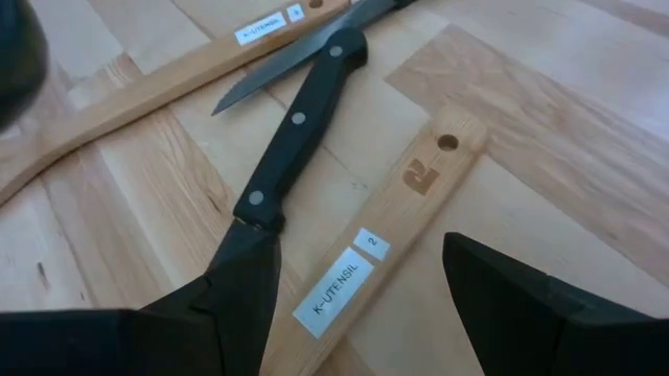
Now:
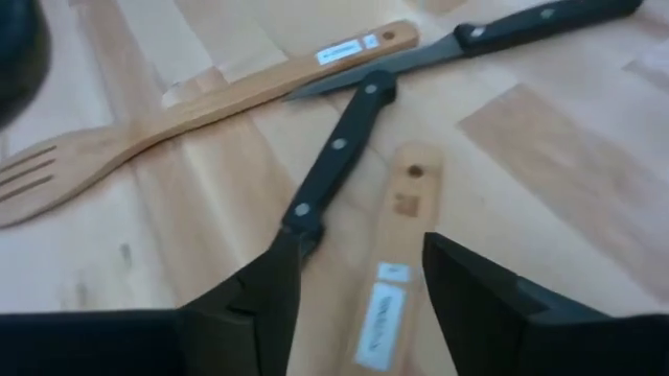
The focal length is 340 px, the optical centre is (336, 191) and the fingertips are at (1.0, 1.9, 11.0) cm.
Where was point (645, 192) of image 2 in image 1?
[590, 128]
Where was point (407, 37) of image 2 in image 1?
[336, 3]
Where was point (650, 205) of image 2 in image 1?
[596, 141]
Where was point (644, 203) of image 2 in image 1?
[589, 139]
